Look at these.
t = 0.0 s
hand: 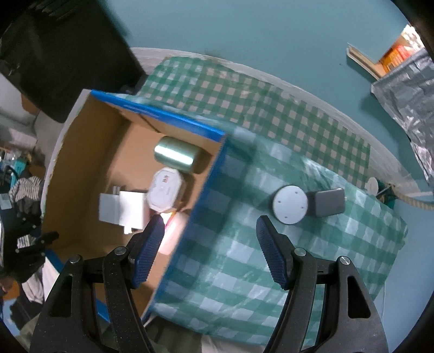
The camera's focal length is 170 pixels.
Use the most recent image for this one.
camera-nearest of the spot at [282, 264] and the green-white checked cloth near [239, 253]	the spot at [282, 264]
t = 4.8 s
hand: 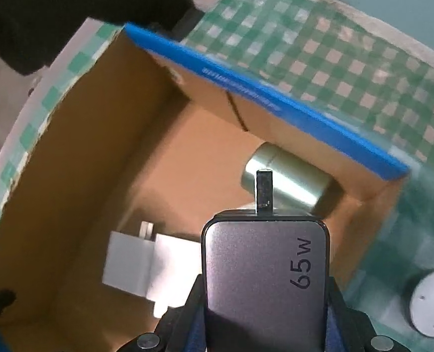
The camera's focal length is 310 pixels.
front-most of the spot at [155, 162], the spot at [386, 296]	the spot at [386, 296]
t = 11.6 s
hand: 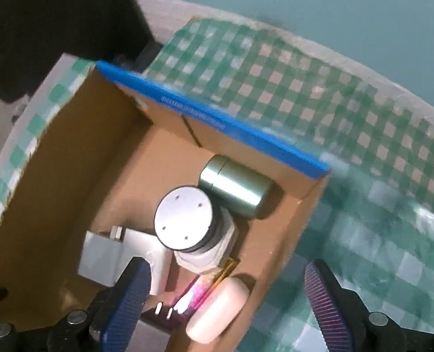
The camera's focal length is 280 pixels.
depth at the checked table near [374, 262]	25 centimeters
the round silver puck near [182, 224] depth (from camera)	24 centimeters
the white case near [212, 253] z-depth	25 centimeters
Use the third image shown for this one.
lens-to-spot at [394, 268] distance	25 centimeters
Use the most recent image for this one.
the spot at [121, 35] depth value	91 centimeters
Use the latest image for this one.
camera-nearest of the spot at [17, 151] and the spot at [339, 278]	the spot at [339, 278]
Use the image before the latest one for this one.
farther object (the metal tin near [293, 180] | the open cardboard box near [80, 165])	the open cardboard box
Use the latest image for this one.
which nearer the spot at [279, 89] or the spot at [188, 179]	the spot at [188, 179]
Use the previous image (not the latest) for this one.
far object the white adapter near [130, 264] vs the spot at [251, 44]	the spot at [251, 44]
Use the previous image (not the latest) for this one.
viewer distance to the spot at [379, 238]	23 centimeters
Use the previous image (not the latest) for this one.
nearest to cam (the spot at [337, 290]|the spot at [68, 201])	the spot at [337, 290]
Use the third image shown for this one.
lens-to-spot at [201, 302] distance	26 centimeters
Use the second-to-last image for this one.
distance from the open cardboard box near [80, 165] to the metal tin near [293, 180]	19 centimeters
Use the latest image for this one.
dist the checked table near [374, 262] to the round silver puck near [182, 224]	21 centimeters
